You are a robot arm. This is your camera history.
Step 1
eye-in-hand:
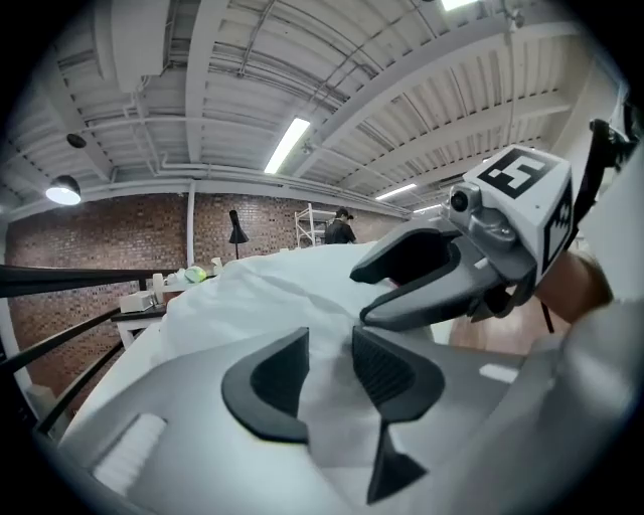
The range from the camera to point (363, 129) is 2.2 metres.
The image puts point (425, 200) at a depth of 4.8 metres.
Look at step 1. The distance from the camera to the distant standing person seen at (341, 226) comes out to 2.0 metres.
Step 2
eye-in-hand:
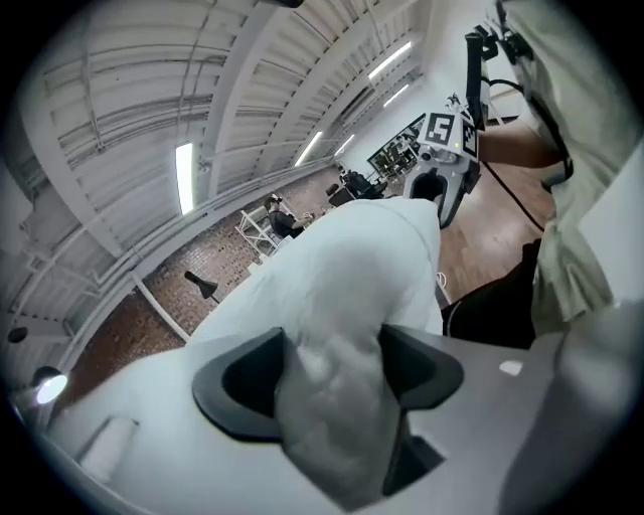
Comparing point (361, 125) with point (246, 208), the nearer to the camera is point (246, 208).
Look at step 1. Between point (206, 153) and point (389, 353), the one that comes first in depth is point (389, 353).
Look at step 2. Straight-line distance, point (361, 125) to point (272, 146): 3.6 metres.
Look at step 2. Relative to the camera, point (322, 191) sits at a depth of 5.5 metres.
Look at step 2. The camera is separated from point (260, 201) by 3.7 metres.
